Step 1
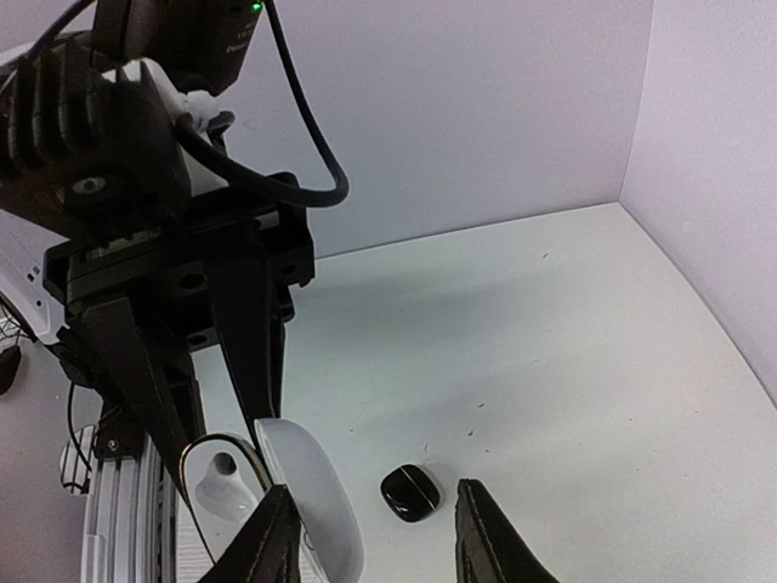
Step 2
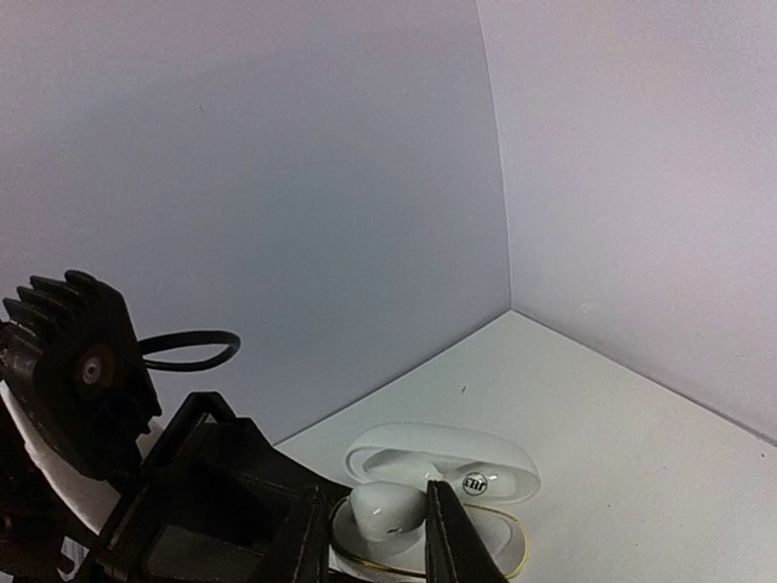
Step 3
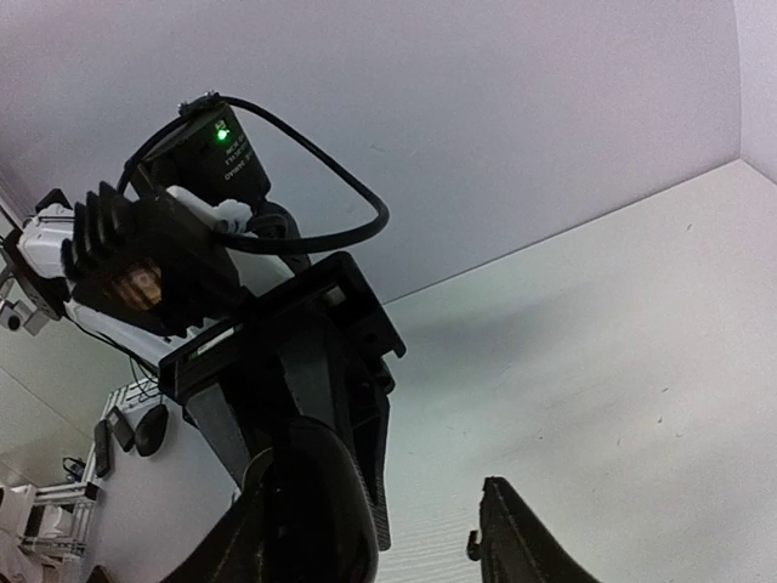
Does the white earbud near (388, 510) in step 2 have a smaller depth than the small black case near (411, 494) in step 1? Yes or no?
yes
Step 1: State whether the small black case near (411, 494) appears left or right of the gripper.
right
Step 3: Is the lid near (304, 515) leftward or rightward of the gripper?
left
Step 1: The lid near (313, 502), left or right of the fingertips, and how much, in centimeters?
1.6 centimetres to the left
